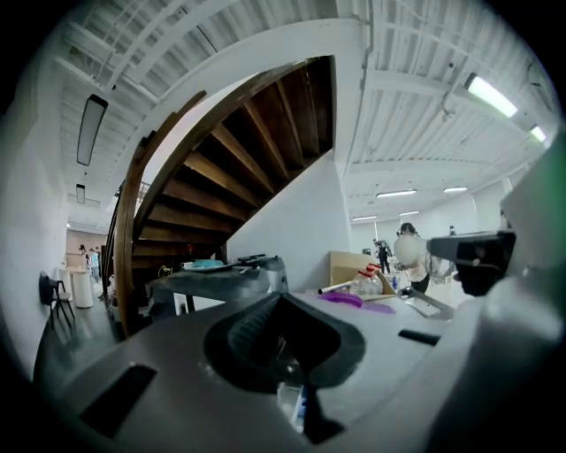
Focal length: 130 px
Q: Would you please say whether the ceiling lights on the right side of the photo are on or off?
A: The ceiling lights on the right are on.
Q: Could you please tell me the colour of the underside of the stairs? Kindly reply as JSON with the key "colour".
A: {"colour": "brown"}
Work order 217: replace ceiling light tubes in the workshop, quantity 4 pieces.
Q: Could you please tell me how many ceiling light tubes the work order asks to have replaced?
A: 4 pieces
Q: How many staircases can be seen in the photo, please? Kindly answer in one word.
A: One
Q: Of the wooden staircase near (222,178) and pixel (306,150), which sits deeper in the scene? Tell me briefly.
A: For the wooden staircase near (222,178) versus pixel (306,150), the deeper object is pixel (306,150).
